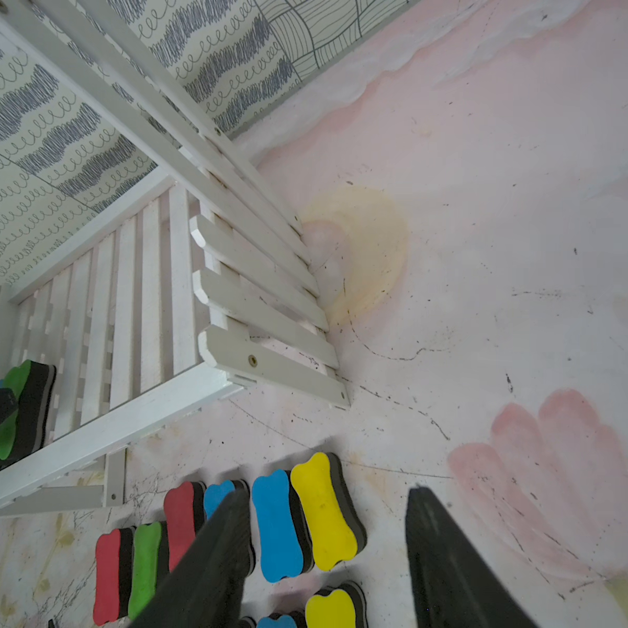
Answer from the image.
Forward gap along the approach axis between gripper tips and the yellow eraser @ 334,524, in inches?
4.0 in

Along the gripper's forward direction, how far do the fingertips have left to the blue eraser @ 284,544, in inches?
4.1 in

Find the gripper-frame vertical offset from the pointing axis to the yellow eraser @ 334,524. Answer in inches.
Down: 6.3 in

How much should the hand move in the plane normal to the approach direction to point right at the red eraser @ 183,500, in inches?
Left: 5.3 in / down: 8.4 in

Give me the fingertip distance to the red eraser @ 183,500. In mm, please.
296 mm

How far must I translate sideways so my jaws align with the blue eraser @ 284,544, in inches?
Left: 1.2 in

